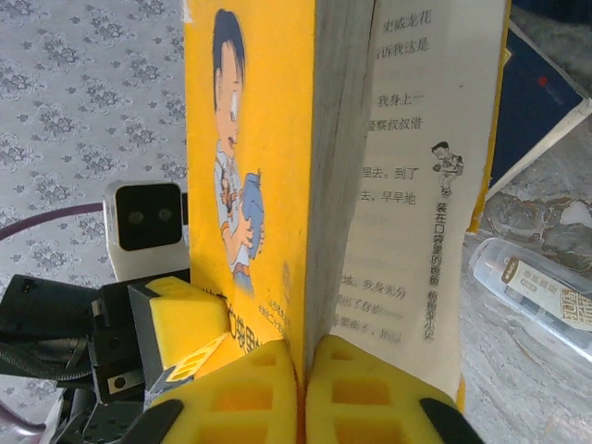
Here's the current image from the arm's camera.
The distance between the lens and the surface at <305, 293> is 8.0 centimeters.
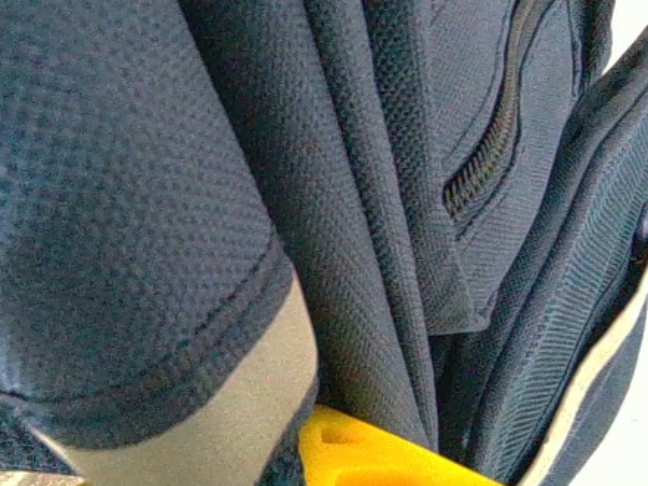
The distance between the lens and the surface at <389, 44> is 8.6 centimeters.
